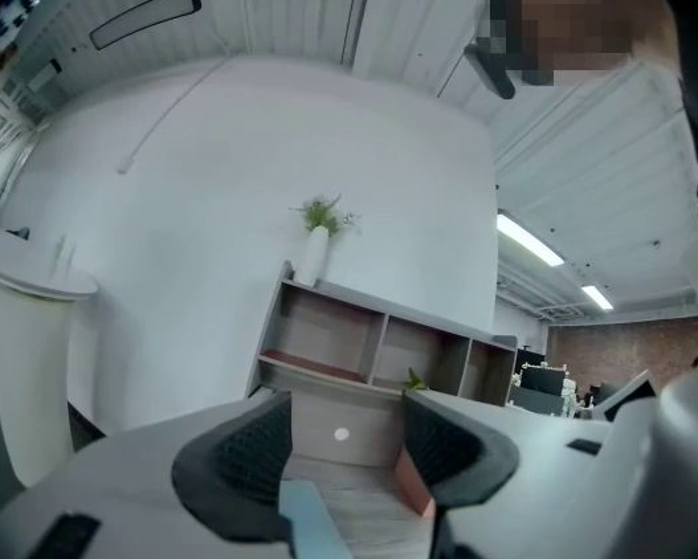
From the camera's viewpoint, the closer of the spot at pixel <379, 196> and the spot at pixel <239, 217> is the spot at pixel <239, 217>.
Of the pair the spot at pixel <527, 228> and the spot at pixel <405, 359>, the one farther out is the spot at pixel <527, 228>.
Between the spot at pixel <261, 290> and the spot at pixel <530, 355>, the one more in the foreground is the spot at pixel <261, 290>.
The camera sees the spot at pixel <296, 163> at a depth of 76.0 cm.
